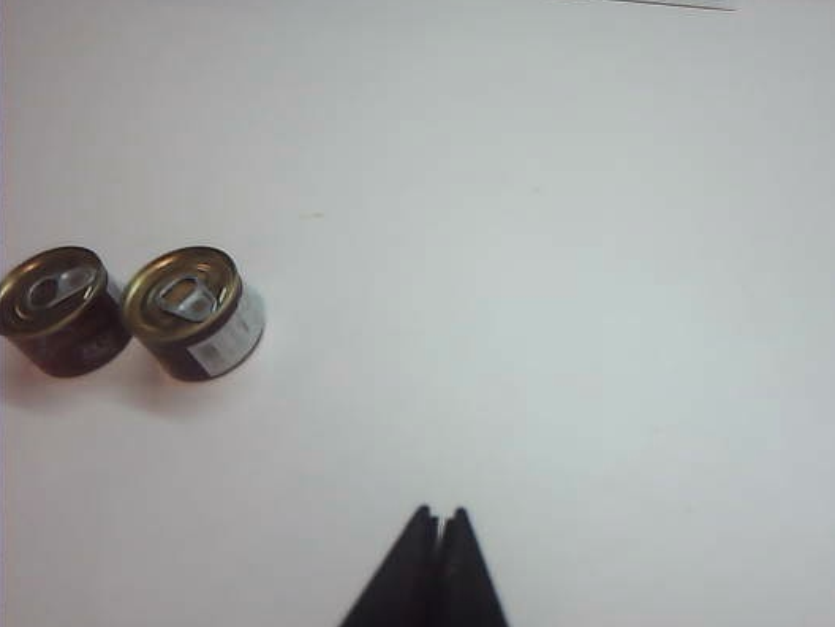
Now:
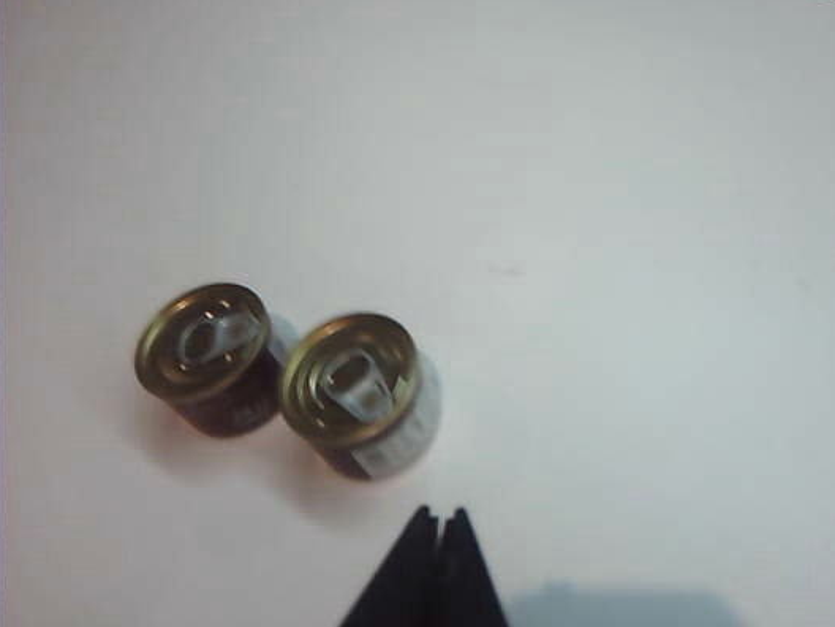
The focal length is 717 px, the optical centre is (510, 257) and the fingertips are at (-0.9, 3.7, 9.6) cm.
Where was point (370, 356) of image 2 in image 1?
[198, 277]
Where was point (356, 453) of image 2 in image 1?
[192, 349]
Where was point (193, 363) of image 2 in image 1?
[40, 308]
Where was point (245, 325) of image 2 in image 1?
[84, 275]
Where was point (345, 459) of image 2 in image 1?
[185, 362]
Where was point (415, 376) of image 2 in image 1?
[236, 284]
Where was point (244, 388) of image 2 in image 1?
[88, 323]
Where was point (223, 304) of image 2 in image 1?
[64, 263]
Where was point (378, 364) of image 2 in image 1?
[205, 282]
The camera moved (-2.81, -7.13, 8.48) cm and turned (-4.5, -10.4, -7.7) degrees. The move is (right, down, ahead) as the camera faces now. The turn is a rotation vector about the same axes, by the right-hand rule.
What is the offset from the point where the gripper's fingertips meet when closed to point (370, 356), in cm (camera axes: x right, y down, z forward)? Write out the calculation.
Same point in image 1: (198, 277)
Lens distortion: small
Corrected for the turn = (198, 277) rotated by (4.5, 10.4, 7.7) degrees = (346, 190)
Disparity in y = 190 - 356 = -166 px
Pixels from centre = 190 - 257 = -67 px
Depth = (focal length × move down - pixels from centre × move ahead) / disparity = (717 × (-7.13) - (-67) × 8.48) / (-166) = (-5112.21 - (-568.16)) / (-166) = -4544.05 / (-166) = 27.4 cm
Right of the camera = (x - centre x) × depth / focal length = (370 - 510) × 27.4 / 717 = -5.4 cm
Down from the camera = (y - centre y) × depth / focal length = (356 - 257) × 27.4 / 717 = 3.8 cm
Offset = (right, down, depth) - fingertips = (-5.4, 3.8, 27.4) - (-0.9, 3.7, 9.6) = (-4.5, 0.1, 17.8) cm
Between the fingers? no
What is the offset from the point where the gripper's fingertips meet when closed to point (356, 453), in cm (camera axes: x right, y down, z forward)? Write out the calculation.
Same point in image 1: (192, 349)
Lens distortion: small
Corrected for the turn = (192, 349) rotated by (4.5, 10.4, 7.7) degrees = (333, 256)
Disparity in y = 256 - 453 = -197 px
Pixels from centre = 256 - 257 = -1 px
Depth = (focal length × move down - pixels from centre × move ahead) / disparity = (717 × (-7.13) - (-1) × 8.48) / (-197) = (-5112.21 - (-8.48)) / (-197) = -5103.73 / (-197) = 25.9 cm
Right of the camera = (x - centre x) × depth / focal length = (356 - 510) × 25.9 / 717 = -5.6 cm
Down from the camera = (y - centre y) × depth / focal length = (453 - 257) × 25.9 / 717 = 7.1 cm
Offset = (right, down, depth) - fingertips = (-5.6, 7.1, 25.9) - (-0.9, 3.7, 9.6) = (-4.7, 3.4, 16.3) cm
Between the fingers? no
